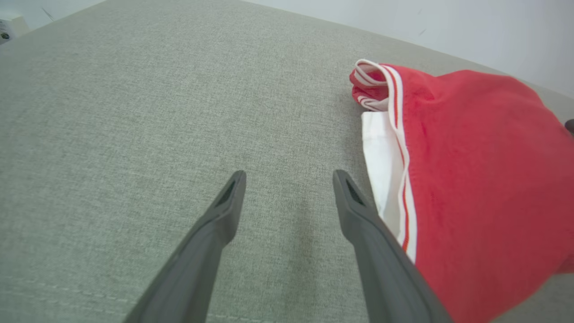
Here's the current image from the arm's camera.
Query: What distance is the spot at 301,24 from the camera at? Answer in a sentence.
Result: It's roughly 297 mm from the lens.
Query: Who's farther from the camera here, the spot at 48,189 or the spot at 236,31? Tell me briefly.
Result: The spot at 236,31.
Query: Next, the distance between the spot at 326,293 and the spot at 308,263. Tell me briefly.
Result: About 17 mm apart.
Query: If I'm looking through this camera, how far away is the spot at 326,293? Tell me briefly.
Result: Estimated at 111 mm.
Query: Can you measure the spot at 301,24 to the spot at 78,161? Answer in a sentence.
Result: It comes to 290 mm.
